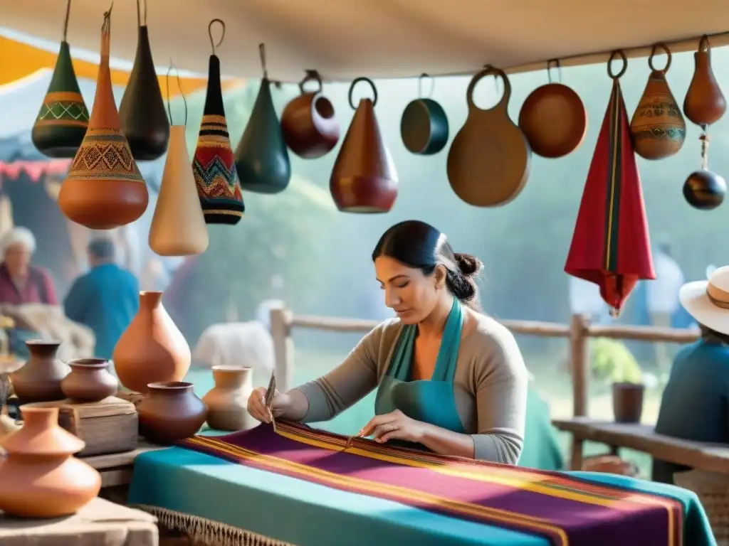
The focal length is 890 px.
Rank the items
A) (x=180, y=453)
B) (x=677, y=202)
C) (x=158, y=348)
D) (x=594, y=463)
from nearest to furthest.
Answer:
1. (x=180, y=453)
2. (x=158, y=348)
3. (x=594, y=463)
4. (x=677, y=202)

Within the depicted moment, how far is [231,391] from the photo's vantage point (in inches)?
102

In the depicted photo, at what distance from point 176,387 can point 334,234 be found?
12566mm

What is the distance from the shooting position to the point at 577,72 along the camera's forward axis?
14.4 meters

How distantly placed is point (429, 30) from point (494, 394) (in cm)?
120

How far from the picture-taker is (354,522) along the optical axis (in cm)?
160

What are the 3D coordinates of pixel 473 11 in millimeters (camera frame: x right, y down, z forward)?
(313, -755, 2555)

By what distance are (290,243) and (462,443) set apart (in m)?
12.4

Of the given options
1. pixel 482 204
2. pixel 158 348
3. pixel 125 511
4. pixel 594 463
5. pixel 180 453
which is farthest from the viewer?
pixel 594 463

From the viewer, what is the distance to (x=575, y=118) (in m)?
2.95

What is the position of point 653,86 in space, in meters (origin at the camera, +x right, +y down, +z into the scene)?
(0.90, -0.58, 2.76)

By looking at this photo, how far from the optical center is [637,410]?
14.6ft

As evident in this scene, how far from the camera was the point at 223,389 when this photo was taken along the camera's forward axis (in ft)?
8.50

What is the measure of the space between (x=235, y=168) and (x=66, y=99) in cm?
51

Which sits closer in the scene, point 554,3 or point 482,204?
point 554,3

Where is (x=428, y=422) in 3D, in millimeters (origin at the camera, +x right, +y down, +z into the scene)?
(167, 393, 2324)

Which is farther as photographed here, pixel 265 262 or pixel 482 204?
pixel 265 262

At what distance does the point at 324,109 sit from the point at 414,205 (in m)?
10.6

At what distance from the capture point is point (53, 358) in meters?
2.52

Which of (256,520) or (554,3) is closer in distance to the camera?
(256,520)

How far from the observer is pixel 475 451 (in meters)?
2.16

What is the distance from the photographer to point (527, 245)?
13.6 metres

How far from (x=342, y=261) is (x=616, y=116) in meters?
12.1
